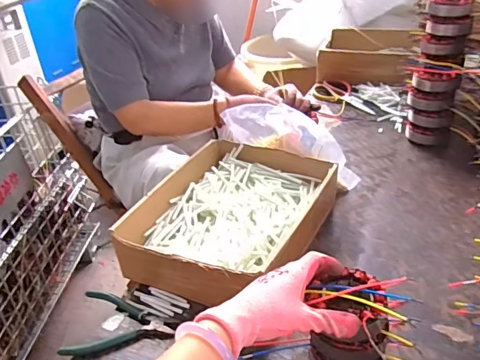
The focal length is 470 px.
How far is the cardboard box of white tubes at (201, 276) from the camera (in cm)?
76.0
